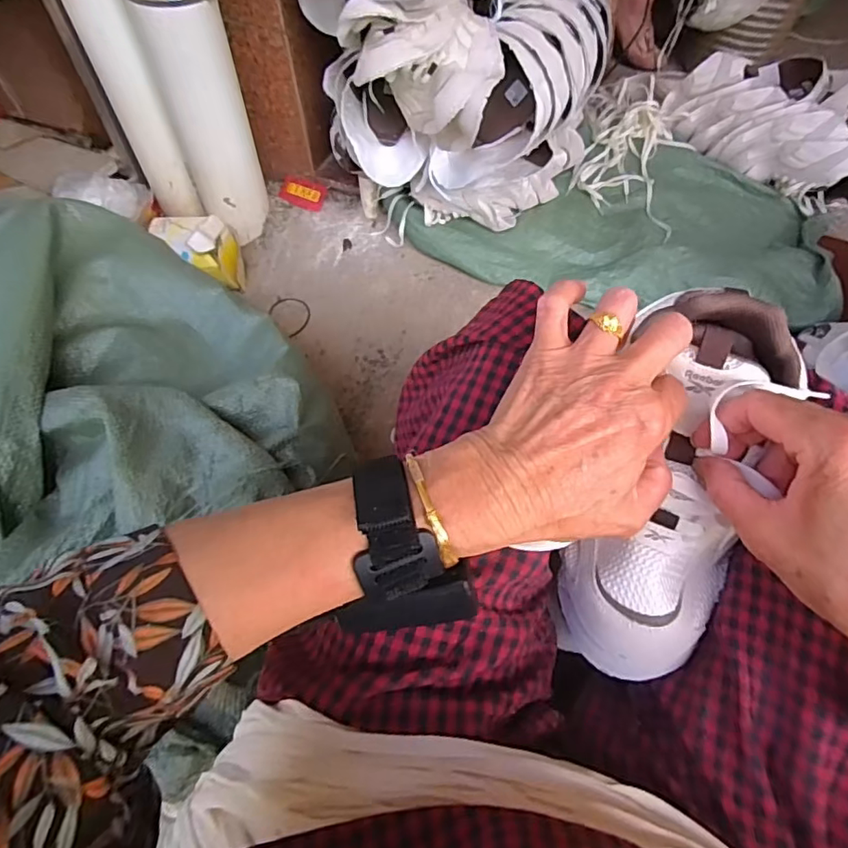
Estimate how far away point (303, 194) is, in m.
0.99
